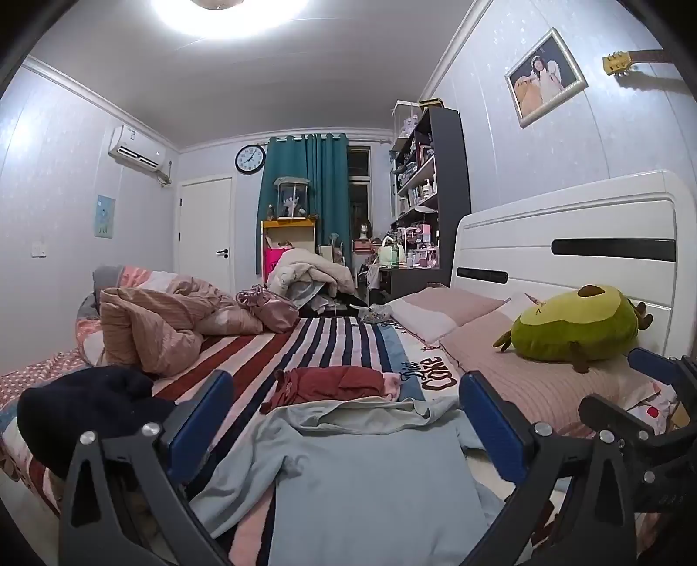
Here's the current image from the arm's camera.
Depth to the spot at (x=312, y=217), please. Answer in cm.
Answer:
~296.5cm.
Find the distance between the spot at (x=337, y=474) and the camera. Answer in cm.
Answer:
~35.7cm.
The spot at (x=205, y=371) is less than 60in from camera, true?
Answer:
Yes.
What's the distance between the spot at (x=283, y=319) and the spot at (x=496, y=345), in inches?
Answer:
~36.4in.
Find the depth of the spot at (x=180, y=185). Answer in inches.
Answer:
~119.1in.
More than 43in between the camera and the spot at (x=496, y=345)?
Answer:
No.
